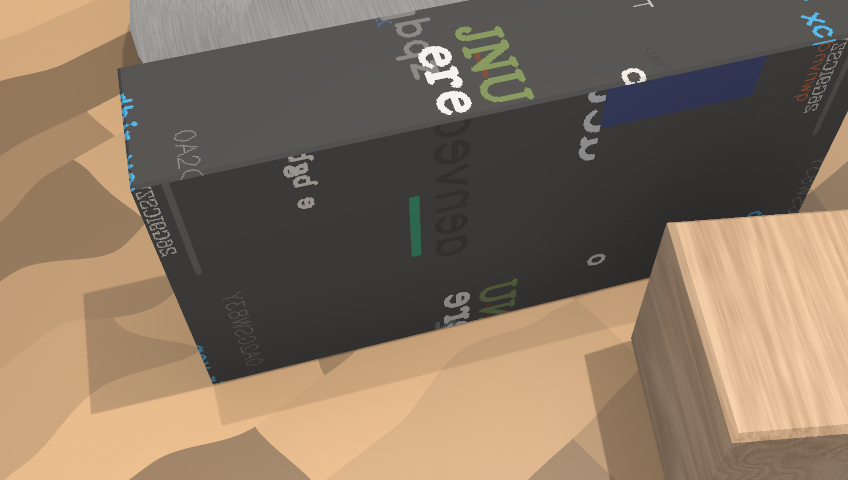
In this photo, of the surface at [314, 121] and the surface at [264, 30], the more distant one is the surface at [264, 30].
Between the surface at [803, 321] and the surface at [691, 161], the one closer to the camera is the surface at [803, 321].
From where the picture was taken, the surface at [650, 304] is about 24.3 centimeters away.
Between the box located at [465, 160] and the surface at [241, 13], the one more in the foreground is the box located at [465, 160].
In this image, the depth of the surface at [263, 282] is roughly 23.0 centimeters.
